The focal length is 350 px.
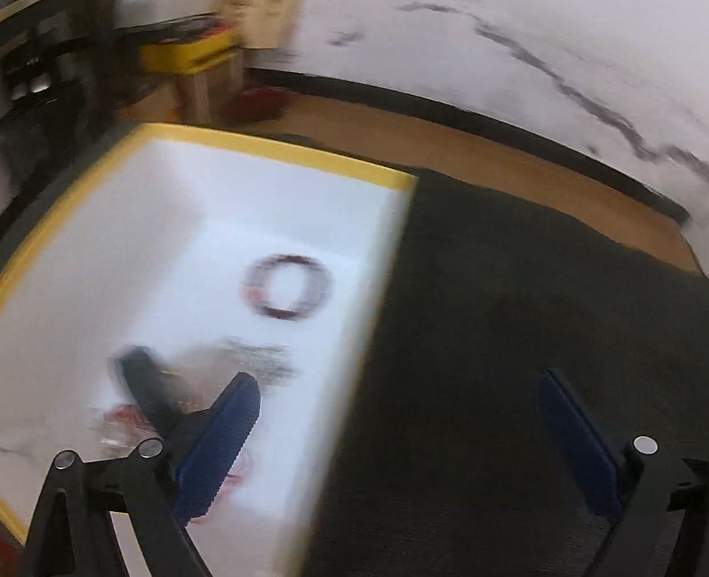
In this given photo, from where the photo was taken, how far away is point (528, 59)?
3.591 ft

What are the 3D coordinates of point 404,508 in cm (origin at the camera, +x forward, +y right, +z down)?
(20.6, 3.0, 15.2)

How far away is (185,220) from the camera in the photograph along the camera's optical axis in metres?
0.33

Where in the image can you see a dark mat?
(508, 362)

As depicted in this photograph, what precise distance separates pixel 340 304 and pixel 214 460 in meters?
0.22

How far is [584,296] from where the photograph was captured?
33.5cm

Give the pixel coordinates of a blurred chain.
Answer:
(256, 356)

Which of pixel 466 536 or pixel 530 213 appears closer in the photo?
pixel 466 536

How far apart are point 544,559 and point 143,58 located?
5.353 feet

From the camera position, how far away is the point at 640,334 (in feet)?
1.02

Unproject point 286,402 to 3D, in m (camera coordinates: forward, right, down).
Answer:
(0.244, -0.050, 0.082)

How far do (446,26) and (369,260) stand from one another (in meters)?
1.33

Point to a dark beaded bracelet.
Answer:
[287,286]

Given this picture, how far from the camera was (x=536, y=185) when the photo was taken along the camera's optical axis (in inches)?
49.67

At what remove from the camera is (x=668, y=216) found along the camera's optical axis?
1330mm

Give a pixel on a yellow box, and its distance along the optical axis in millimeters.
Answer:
[290, 151], 249 millimeters

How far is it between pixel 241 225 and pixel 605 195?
1.69 meters

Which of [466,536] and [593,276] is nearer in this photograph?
[466,536]

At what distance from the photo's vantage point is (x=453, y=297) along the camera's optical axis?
0.32m

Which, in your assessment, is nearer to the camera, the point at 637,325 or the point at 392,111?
the point at 637,325

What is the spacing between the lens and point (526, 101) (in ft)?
4.06
